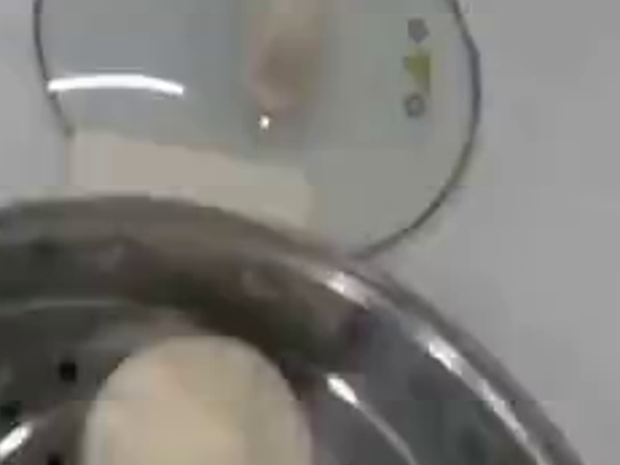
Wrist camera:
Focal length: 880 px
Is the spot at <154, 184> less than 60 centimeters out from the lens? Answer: yep
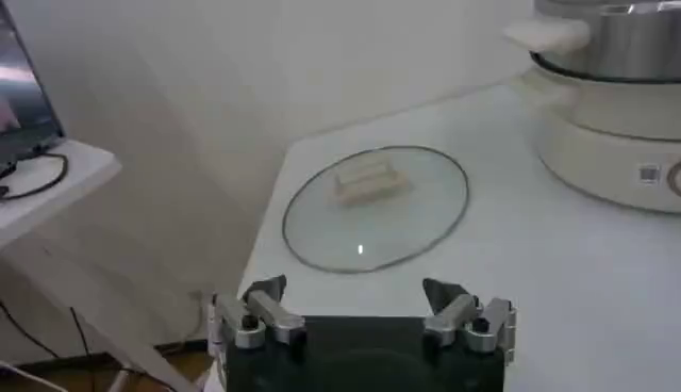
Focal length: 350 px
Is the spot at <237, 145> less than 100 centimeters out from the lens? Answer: yep
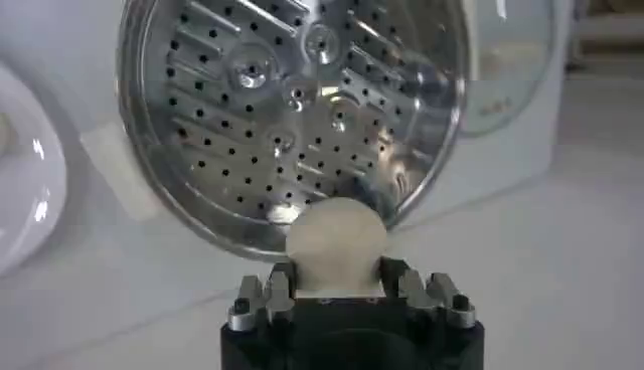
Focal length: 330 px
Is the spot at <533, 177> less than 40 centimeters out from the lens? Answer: nope
